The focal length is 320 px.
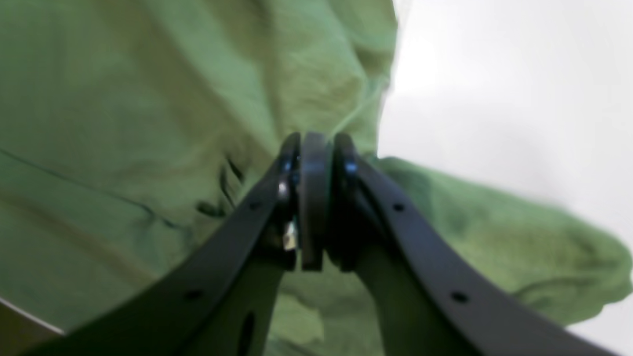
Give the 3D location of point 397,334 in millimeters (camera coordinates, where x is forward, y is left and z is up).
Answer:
(73, -19, -37)

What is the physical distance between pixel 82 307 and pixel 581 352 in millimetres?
286

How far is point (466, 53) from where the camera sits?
16.9 centimetres

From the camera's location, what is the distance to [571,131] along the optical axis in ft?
0.539

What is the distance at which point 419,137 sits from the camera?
17.9cm

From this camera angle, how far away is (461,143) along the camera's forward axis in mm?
177

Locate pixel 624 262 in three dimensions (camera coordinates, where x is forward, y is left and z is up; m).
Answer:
(0.169, -0.171, -0.047)

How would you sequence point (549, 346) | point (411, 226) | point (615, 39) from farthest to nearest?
1. point (615, 39)
2. point (411, 226)
3. point (549, 346)

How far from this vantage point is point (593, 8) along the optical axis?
5.98 inches

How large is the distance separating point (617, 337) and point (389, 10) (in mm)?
230

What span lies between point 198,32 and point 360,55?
3.85 inches

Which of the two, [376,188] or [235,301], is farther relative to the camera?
[376,188]

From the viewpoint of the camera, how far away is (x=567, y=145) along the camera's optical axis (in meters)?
0.166

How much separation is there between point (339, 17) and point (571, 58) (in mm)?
121

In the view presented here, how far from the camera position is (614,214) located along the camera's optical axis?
167mm

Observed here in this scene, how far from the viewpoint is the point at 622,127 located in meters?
0.158

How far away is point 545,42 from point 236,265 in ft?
0.610

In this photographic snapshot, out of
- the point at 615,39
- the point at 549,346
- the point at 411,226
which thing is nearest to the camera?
the point at 549,346

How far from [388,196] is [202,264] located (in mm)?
49

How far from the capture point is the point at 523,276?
0.169 meters

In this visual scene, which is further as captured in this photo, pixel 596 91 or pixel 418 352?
pixel 596 91

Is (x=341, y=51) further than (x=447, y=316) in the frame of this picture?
Yes

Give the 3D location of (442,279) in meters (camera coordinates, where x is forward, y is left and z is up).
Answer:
(0.059, -0.024, -0.019)
